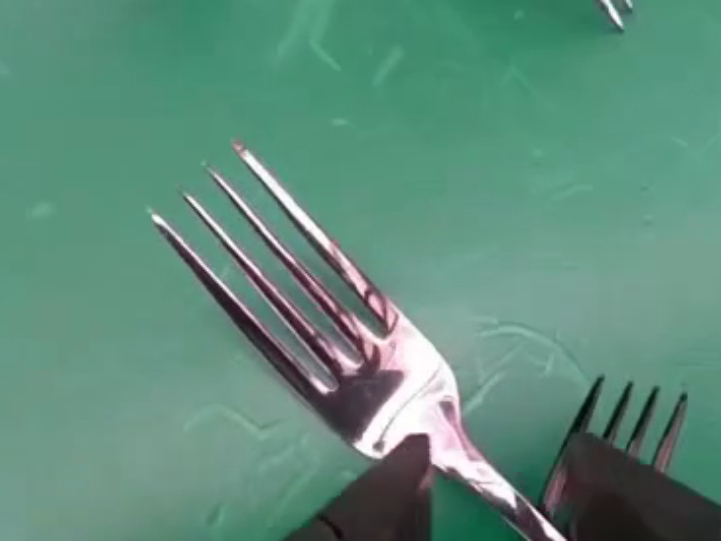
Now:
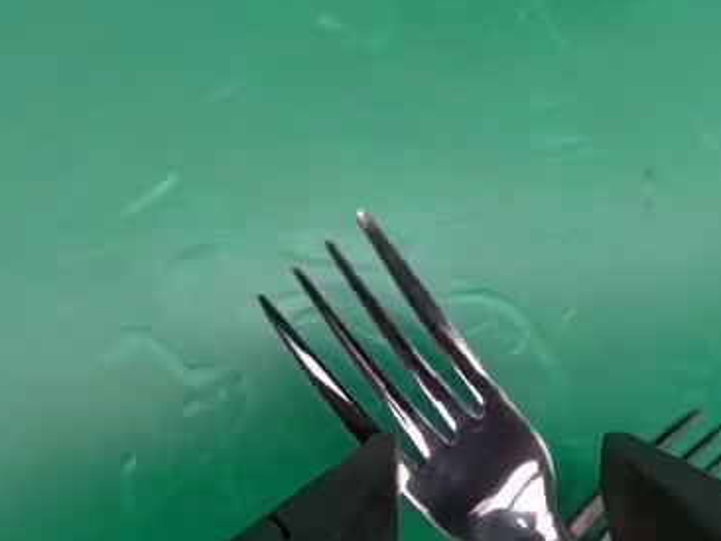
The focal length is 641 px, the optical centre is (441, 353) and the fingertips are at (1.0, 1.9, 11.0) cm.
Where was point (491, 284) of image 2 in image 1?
[516, 317]
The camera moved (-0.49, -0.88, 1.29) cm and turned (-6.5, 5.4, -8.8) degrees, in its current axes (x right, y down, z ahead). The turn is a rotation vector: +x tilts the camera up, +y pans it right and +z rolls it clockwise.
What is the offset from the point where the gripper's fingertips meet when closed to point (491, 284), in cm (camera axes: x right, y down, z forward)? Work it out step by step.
Match in image 1: (516, 317)
Lens distortion: small
Without the rotation = (516, 317) rotated by (6.5, -5.4, 8.8) degrees = (466, 251)
Parallax in y = 251 − 284 = -33 px
Pixels from centre = 251 − 353 = -102 px
Depth = (focal length × move down − pixels from centre × move ahead) / parallax = (641 × (-0.88) − (-102) × 1.29) / (-33) = (-564.08 − (-131.58)) / (-33) = -432.5 / (-33) = 13.1 cm
Right of the camera = (x − centre x) × depth / focal length = (491 − 441) × 13.1 / 641 = 1.0 cm
Down from the camera = (y − centre y) × depth / focal length = (284 − 353) × 13.1 / 641 = -1.4 cm
Offset = (right, down, depth) − fingertips = (1.0, -1.4, 13.1) − (1.0, 1.9, 11.0) = (0.0, -3.3, 2.1) cm
Between the fingers? no
